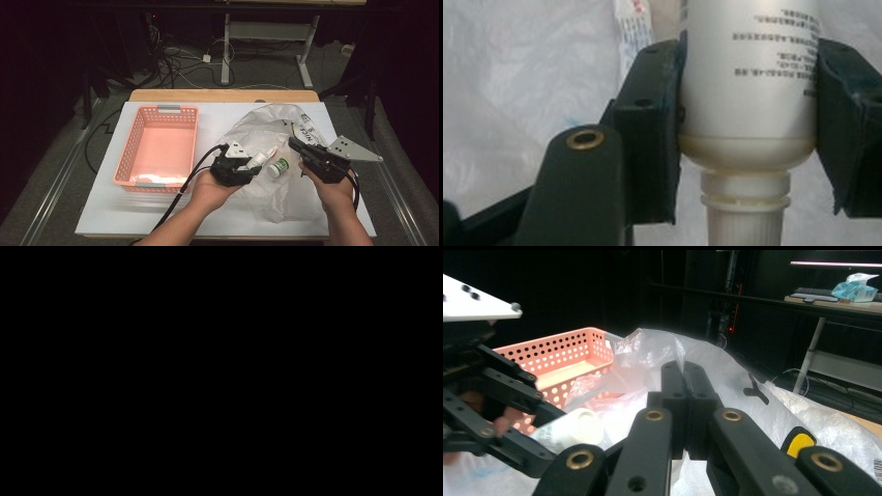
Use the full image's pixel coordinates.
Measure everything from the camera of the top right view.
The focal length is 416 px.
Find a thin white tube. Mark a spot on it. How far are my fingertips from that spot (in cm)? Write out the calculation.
Where the fingertips would meet: at (740, 84), depth ≈ 10.8 cm
Thin white tube: at (633, 16), depth ≈ 24.8 cm
Forward = object depth - fingertip depth = 24.8 - 10.8 = 14.0 cm
Right of the fingertips ≈ -5.8 cm
Down from the fingertips ≈ -4.7 cm
Distance = √(forward² + right² + down²) = √(14.0² + (-5.8)² + (-4.7)²) = 15.9 cm
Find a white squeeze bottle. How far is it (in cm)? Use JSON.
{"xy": [751, 33], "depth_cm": 8.8}
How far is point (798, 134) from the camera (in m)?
0.091
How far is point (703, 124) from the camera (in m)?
0.095
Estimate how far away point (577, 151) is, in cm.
6.9
